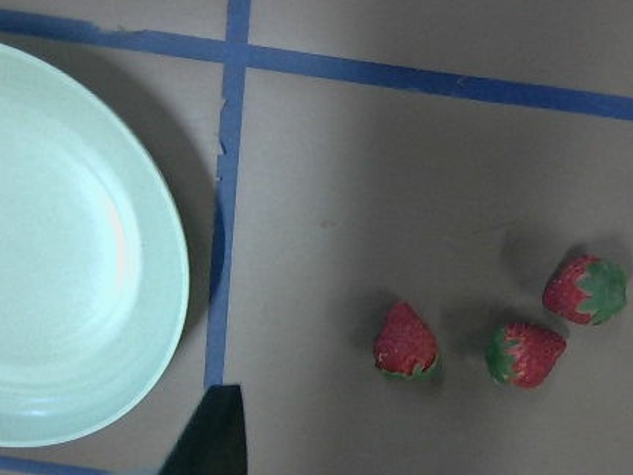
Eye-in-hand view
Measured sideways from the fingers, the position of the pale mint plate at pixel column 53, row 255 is 179 mm to the left.
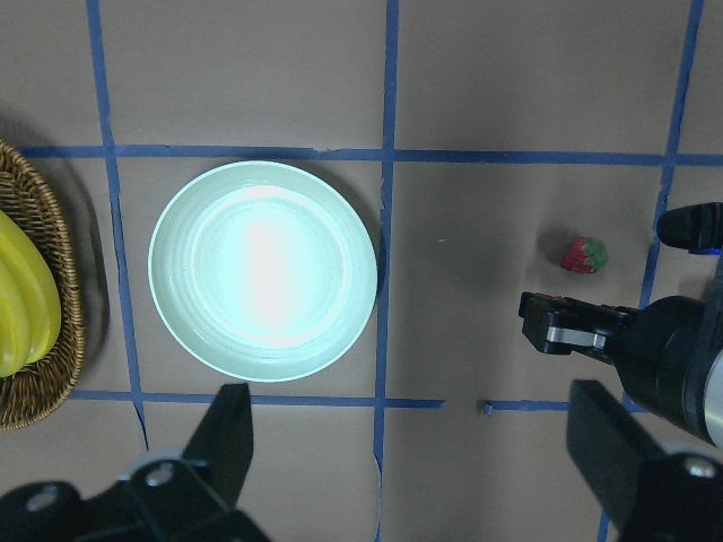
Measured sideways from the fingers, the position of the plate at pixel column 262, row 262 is 114 mm to the left.
